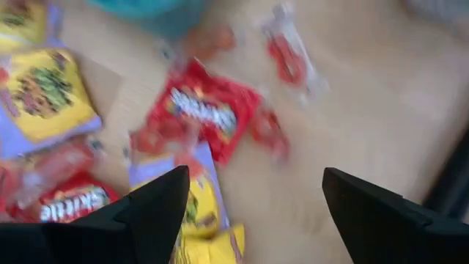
Relative to where the light teal bin @ [166, 17] is in the frame, is the yellow candy packet @ [218, 250] up or down? Return JSON. Answer: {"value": "down"}
In the photo, does the yellow candy packet @ [218, 250] need to be moved right or left to come in line with the stationary gripper? Return JSON. Answer: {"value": "right"}
With this view, which vertical direction should the gripper go to line up with the red crinkled packet @ [215, 101]? Return JSON. Answer: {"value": "up"}
Would the red crinkled packet @ [215, 101] need to be moved right to sit directly in line with the unmoving gripper? Return JSON. Answer: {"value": true}
Determine whether the light teal bin @ [166, 17] must be displaced right or left in the image frame to align with the gripper. Return JSON. Answer: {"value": "right"}
Would moving the gripper ahead by 2 centimetres carry its fingertips past the yellow candy packet @ [218, 250]? Return JSON. Answer: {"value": false}
